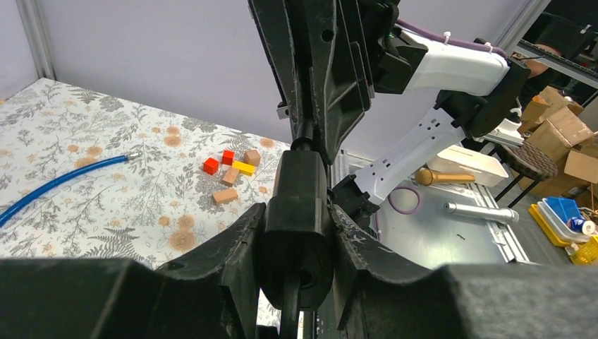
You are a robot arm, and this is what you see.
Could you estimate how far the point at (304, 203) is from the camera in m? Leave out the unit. 0.119
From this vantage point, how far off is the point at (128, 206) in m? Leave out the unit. 0.567
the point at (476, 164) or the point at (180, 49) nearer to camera point at (180, 49)
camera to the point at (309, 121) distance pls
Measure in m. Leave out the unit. 0.182
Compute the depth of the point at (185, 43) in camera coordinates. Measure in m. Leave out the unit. 0.716
